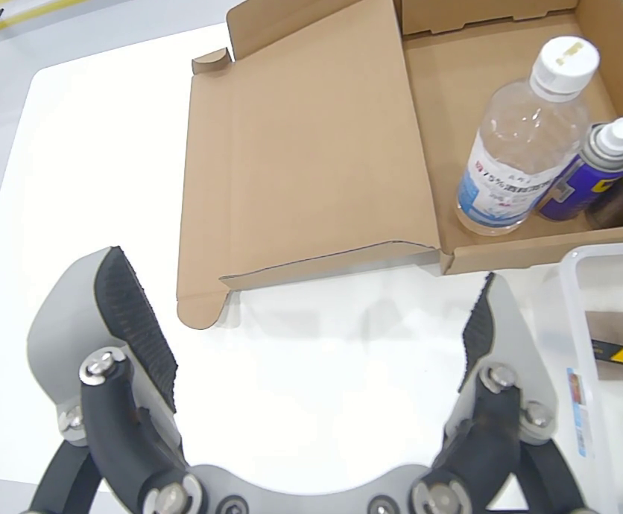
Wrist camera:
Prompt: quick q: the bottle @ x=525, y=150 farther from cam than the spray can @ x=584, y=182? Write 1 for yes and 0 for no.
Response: 0

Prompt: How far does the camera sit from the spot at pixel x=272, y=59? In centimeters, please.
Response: It's 43 cm away.

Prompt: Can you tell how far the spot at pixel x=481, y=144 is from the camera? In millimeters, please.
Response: Maybe 247 mm.

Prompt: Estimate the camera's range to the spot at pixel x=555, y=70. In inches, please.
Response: About 7 in from the camera.

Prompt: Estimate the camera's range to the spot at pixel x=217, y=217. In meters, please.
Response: That's 0.40 m.

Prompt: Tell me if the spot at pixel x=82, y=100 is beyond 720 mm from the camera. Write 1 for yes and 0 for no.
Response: 0

